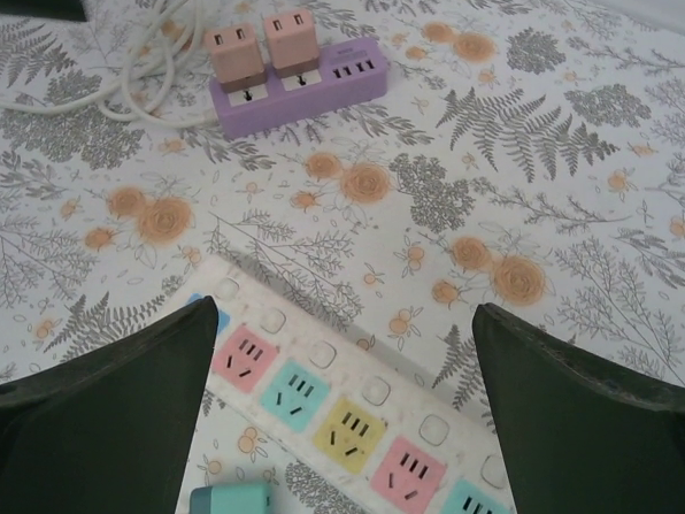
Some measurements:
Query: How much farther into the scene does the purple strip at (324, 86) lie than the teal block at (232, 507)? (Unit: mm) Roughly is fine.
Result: 132
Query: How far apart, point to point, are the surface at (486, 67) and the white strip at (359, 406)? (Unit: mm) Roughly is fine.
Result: 346
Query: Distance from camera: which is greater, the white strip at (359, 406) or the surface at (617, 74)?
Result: surface at (617, 74)
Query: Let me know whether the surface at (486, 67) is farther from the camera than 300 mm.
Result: yes
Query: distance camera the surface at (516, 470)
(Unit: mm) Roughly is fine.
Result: 111
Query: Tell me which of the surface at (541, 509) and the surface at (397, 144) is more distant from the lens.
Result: surface at (397, 144)
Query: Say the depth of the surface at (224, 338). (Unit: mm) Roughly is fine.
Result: 306
